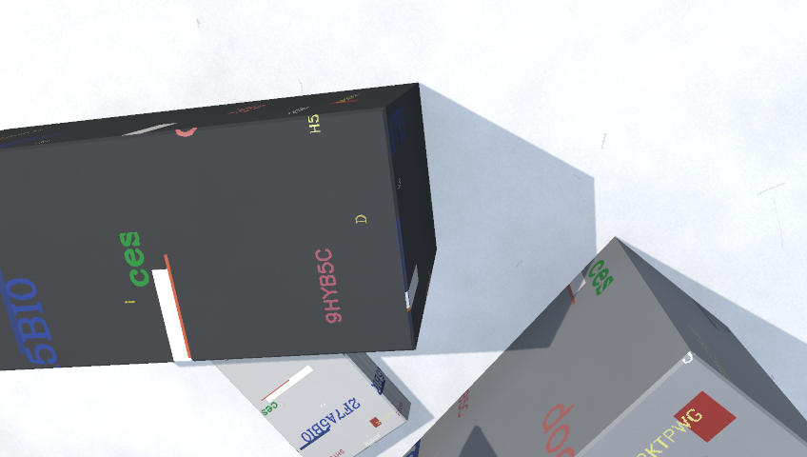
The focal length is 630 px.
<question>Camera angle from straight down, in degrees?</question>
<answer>18 degrees.</answer>
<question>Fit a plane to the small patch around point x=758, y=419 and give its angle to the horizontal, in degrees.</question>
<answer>0 degrees.</answer>
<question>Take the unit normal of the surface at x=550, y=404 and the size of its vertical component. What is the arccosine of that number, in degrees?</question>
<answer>90 degrees.</answer>
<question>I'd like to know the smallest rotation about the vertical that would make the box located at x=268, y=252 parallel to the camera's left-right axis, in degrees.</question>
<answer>7 degrees.</answer>
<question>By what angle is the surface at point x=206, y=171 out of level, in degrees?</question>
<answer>0 degrees.</answer>
